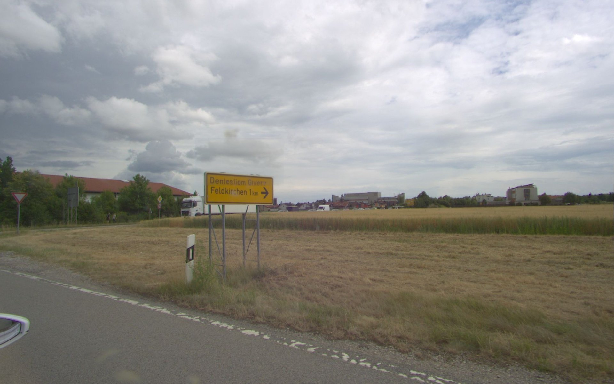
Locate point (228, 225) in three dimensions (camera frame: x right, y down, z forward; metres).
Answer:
(-6.54, 2.20, 25.94)

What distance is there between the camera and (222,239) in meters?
16.9

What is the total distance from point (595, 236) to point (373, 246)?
11808mm

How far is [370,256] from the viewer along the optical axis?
10418mm

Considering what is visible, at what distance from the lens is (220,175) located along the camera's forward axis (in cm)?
730

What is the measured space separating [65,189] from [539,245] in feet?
190

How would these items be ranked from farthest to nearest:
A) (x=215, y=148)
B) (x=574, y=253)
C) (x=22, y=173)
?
(x=22, y=173) > (x=574, y=253) > (x=215, y=148)

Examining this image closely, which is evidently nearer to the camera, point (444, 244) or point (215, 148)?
point (215, 148)

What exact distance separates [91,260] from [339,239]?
1042cm

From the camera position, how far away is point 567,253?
9936 mm

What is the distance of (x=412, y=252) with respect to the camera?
1072 cm

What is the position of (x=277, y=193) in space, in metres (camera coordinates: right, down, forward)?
(-0.78, -0.12, 8.09)

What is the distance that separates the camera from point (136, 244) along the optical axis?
14262 millimetres

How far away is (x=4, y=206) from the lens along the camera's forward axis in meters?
40.6

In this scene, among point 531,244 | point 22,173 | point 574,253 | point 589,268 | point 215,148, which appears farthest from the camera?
point 22,173

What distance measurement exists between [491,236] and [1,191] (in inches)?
2282

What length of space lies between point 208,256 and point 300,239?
19.1 ft

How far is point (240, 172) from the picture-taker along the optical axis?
24.1 ft

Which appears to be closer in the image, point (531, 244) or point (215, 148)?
point (215, 148)

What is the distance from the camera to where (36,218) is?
132 feet

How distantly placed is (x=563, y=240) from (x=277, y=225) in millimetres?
16781

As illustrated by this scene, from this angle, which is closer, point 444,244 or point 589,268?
point 589,268

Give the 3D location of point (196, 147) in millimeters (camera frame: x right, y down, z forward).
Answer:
(-2343, -1031, 6613)
